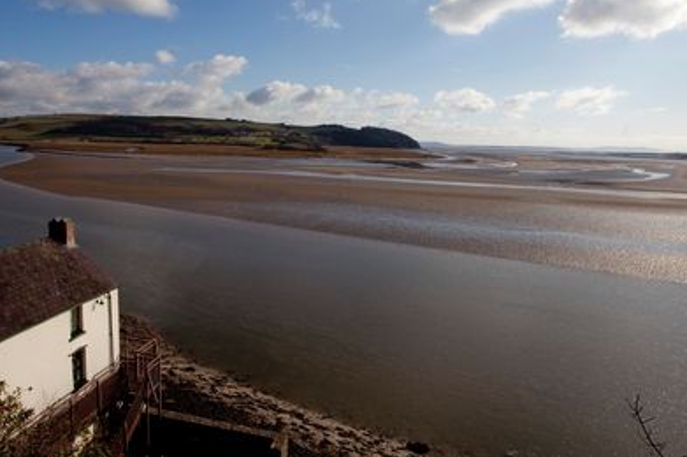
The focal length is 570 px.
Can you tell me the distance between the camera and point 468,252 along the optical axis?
34.1 metres

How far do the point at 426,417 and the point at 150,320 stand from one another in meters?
11.2

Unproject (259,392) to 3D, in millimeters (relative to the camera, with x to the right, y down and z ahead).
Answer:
(-2649, 5079, 17766)

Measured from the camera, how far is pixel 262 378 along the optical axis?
18570 millimetres

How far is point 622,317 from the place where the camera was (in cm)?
2491

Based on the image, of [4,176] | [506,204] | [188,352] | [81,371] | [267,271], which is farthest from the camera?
[4,176]

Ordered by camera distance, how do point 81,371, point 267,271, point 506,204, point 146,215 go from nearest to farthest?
point 81,371
point 267,271
point 146,215
point 506,204

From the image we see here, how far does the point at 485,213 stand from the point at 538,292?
19.8m

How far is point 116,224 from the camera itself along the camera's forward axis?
37.6m

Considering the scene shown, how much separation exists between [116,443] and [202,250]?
59.9 ft

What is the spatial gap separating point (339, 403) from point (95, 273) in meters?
8.28

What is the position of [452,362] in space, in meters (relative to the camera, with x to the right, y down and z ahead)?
(3.61, 4.52, 20.00)

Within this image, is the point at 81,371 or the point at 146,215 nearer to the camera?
the point at 81,371

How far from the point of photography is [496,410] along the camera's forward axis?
58.0 feet

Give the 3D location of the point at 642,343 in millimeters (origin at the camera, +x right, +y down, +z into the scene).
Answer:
(10822, 4166, 22355)

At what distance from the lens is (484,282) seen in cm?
2854

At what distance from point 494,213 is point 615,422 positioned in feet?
98.9

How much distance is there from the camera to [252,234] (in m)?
36.5

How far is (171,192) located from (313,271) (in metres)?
28.3

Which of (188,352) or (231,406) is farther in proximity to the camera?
(188,352)

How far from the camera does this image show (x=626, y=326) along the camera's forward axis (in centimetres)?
2396

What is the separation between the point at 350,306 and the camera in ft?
80.3

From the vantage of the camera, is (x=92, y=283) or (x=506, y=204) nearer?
(x=92, y=283)
